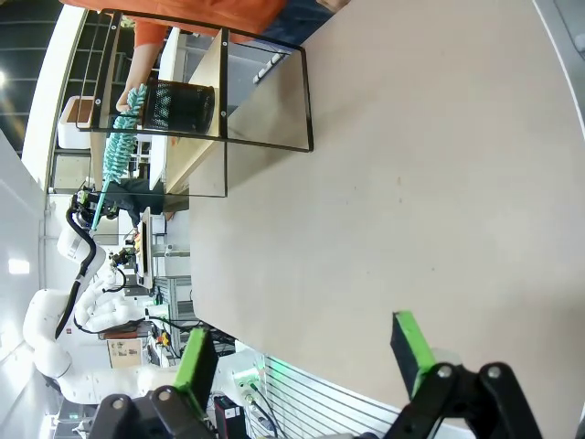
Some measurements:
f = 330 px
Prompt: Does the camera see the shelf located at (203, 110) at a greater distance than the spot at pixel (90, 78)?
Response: No.

